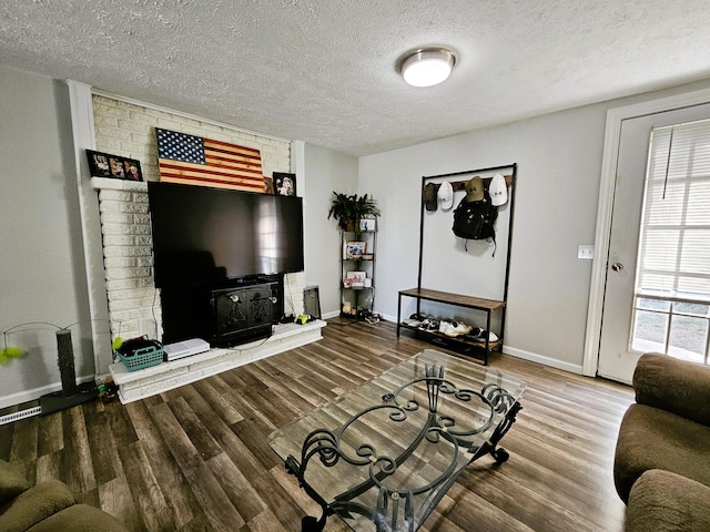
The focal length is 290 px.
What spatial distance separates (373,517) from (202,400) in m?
1.70

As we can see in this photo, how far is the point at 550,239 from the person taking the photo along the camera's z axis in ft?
8.68

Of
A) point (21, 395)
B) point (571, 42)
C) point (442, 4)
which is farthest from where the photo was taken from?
point (21, 395)

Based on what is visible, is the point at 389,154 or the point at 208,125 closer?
the point at 208,125

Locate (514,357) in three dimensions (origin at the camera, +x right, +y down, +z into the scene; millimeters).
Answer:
(1583, 910, 2898)

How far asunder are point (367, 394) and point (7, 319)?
252 centimetres

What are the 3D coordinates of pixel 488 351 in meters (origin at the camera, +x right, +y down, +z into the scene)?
(1.25, 0.80, 2.71)

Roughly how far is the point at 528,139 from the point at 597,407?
2273mm

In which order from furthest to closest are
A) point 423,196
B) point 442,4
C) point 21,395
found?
point 423,196
point 21,395
point 442,4

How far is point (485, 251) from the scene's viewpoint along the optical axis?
3059 millimetres

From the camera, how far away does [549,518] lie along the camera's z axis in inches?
49.5

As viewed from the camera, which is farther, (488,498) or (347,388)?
(347,388)

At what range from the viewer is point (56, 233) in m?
2.14

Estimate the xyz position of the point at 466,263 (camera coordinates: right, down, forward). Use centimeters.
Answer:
(123, -3, 321)

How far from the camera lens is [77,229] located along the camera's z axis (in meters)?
2.22

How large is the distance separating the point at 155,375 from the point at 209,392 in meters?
0.42

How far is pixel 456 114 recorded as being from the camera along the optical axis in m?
2.60

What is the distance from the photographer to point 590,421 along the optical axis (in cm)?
191

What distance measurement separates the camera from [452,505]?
1318 millimetres

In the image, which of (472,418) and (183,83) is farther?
(183,83)

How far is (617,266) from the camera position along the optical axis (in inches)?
92.0

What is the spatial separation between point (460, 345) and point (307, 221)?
2316 mm

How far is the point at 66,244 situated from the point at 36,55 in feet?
3.97
